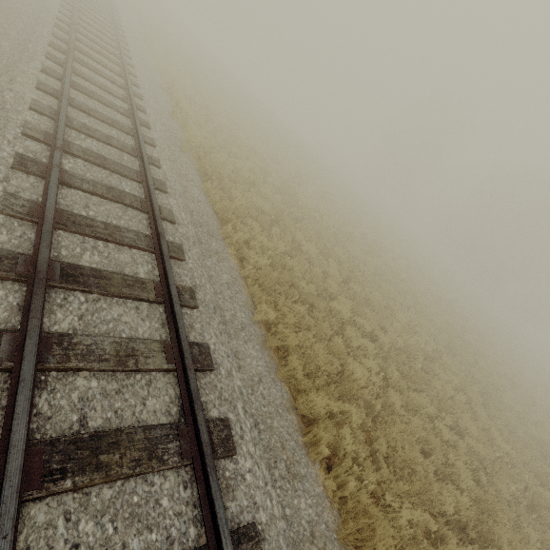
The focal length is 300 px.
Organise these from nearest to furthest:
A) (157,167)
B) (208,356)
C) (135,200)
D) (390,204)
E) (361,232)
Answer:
(208,356) → (135,200) → (157,167) → (361,232) → (390,204)

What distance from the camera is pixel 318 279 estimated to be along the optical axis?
360 inches

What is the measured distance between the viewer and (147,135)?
834 centimetres

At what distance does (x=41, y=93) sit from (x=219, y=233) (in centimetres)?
451

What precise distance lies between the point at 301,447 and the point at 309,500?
0.67 m

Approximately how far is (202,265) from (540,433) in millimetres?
16671

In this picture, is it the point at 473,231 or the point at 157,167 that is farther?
the point at 473,231

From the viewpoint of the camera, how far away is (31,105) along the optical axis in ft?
19.0

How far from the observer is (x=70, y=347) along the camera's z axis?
313cm

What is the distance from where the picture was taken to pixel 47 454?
2424 millimetres

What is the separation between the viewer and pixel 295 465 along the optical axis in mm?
4034

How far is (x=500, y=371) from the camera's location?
15826 millimetres

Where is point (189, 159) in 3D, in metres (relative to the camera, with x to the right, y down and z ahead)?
(-2.64, -3.57, 9.57)

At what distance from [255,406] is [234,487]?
1.20 m

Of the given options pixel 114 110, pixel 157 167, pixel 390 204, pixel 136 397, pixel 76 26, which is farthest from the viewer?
pixel 390 204

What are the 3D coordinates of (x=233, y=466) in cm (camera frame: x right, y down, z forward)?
(-46, 215, 335)

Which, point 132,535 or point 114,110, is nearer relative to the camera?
point 132,535

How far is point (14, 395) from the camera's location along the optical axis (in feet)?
8.36
